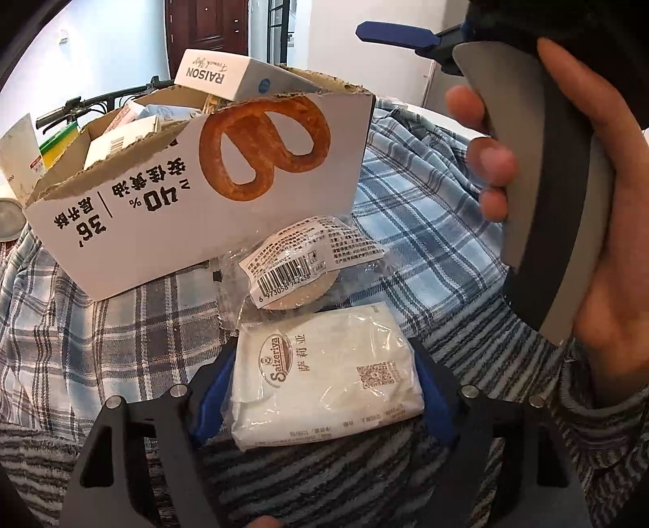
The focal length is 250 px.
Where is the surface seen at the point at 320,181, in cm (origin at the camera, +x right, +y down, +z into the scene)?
(-0.2, -5.6, 14.3)

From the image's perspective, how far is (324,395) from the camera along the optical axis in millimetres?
83

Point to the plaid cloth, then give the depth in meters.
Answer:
[426, 211], 0.206 meters

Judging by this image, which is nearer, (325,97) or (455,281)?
(325,97)

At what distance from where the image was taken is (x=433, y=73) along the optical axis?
1204 mm

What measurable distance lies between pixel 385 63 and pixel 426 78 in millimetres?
367

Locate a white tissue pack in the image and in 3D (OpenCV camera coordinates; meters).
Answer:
(325, 378), at (0.000, 0.039, 0.089)

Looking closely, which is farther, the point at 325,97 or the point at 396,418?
the point at 325,97

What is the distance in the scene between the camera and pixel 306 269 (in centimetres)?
10.7

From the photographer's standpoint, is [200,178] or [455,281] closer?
[200,178]

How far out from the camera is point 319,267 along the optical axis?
109 mm

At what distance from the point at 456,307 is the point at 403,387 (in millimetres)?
86

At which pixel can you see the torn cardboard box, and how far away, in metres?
(195,183), 0.108 metres

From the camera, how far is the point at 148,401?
60mm

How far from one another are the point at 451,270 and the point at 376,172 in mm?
129

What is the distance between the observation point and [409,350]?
97mm

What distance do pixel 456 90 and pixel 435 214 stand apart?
149 millimetres

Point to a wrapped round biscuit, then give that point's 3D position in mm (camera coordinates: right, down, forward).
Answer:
(300, 264), at (-10, -4, 106)

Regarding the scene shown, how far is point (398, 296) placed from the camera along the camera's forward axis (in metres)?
0.15

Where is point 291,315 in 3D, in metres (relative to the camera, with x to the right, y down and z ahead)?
(-0.015, 0.019, 0.114)

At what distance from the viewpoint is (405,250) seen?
0.18 m
